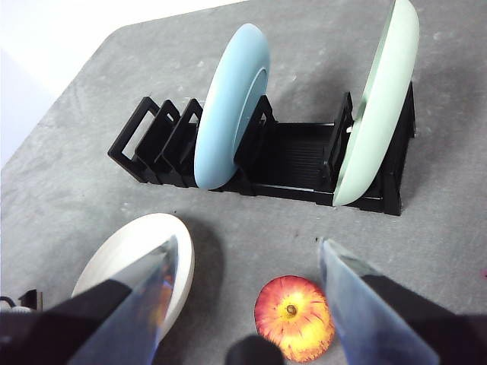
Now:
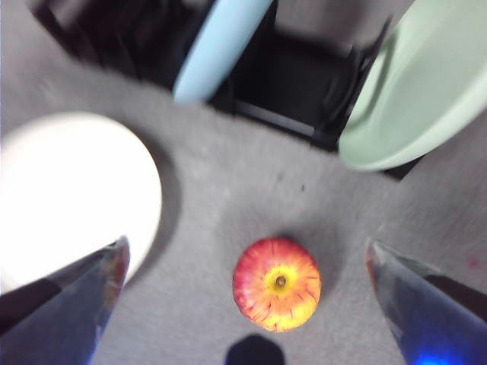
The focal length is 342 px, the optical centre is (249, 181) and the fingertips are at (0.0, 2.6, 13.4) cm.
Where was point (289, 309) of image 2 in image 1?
[298, 330]
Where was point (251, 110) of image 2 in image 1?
[265, 188]
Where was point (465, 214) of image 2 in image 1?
[466, 233]
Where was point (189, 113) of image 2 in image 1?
[221, 201]
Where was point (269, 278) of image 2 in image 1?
[282, 308]
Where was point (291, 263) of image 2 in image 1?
[297, 292]
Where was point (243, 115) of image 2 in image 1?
[262, 195]
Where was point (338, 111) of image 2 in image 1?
[330, 170]
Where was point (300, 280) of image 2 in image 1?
[306, 305]
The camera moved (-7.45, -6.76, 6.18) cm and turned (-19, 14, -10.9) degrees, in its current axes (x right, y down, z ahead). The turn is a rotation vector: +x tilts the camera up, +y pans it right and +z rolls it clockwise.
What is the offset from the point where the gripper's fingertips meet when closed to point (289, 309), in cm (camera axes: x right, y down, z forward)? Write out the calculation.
Same point in image 1: (298, 330)
Lens distortion: small
Without the rotation = (298, 330) rotated by (19, -14, 10.9) degrees = (197, 207)
Disparity in y = 207 - 309 = -102 px
Pixels from centre = 207 - 181 = 26 px
Depth = (focal length × move down - pixels from centre × move ahead) / disparity = (342 × (-6.76) - 26 × 6.18) / (-102) = (-2311.92 - 160.68) / (-102) = -2472.6 / (-102) = 24.2 cm
Right of the camera = (x - centre x) × depth / focal length = (289 - 249) × 24.2 / 342 = 2.8 cm
Down from the camera = (y - centre y) × depth / focal length = (309 - 181) × 24.2 / 342 = 9.1 cm
Offset = (right, down, depth) - fingertips = (2.8, 9.1, 24.2) - (0.0, 2.6, 13.4) = (2.8, 6.5, 10.8) cm
Is that point where the fingertips would close? no
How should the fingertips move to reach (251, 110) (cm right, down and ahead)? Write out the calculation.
Same point in image 1: (265, 188)
Lens distortion: small
Without the rotation = (265, 188) rotated by (19, -14, 10.9) degrees = (189, 65)
Disparity in x = 189 - 251 = -62 px
Pixels from centre = 189 - 249 = -60 px
Depth = (focal length × move right - pixels from centre × move ahead) / disparity = (342 × (-7.45) - (-60) × 6.18) / (-62) = (-2547.9 - (-370.8)) / (-62) = -2177.1 / (-62) = 35.1 cm
Right of the camera = (x - centre x) × depth / focal length = (251 - 249) × 35.1 / 342 = 0.2 cm
Down from the camera = (y - centre y) × depth / focal length = (110 - 181) × 35.1 / 342 = -7.3 cm
Offset = (right, down, depth) - fingertips = (0.2, -7.3, 35.1) - (0.0, 2.6, 13.4) = (0.2, -9.9, 21.7) cm
Is that point where the fingertips would close? no
